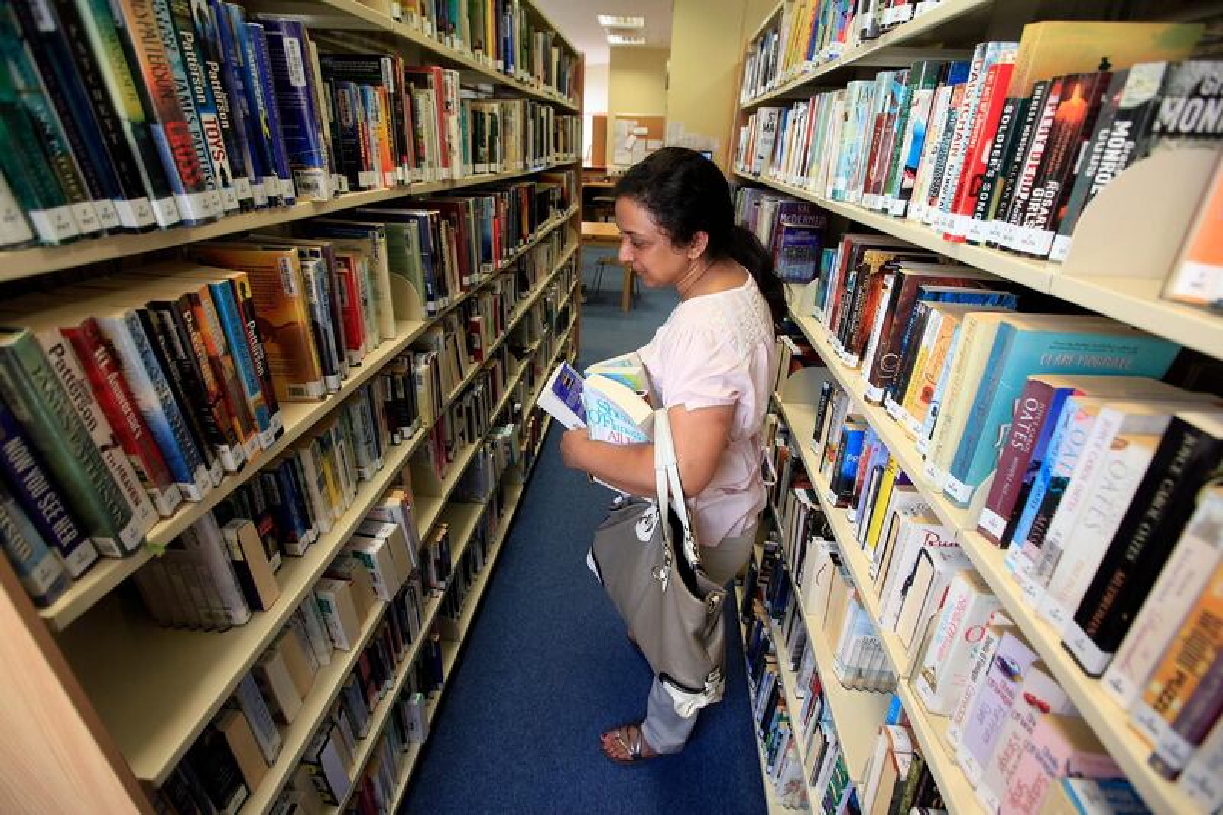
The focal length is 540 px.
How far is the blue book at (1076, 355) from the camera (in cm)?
73.8
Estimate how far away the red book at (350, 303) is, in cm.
124.0
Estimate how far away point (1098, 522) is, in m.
0.575
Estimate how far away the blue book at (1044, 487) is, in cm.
66.6
